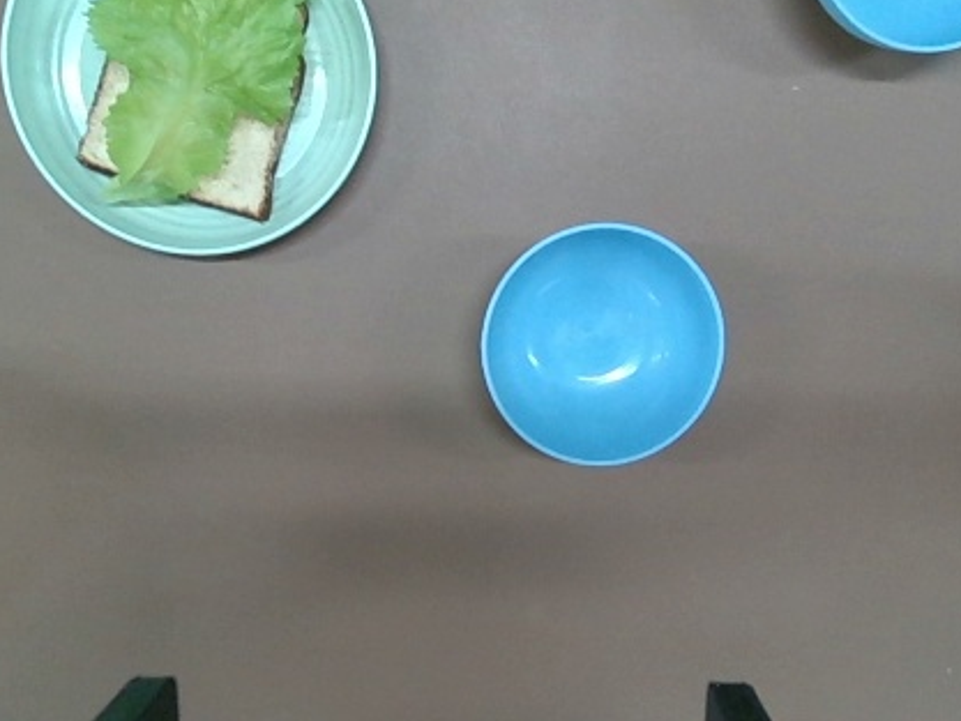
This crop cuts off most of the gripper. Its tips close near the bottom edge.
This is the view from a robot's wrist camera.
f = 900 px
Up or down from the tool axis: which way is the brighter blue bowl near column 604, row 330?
Up
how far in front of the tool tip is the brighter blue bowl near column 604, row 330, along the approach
37.2 centimetres
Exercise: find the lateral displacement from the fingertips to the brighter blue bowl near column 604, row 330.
Right: 7.0 centimetres
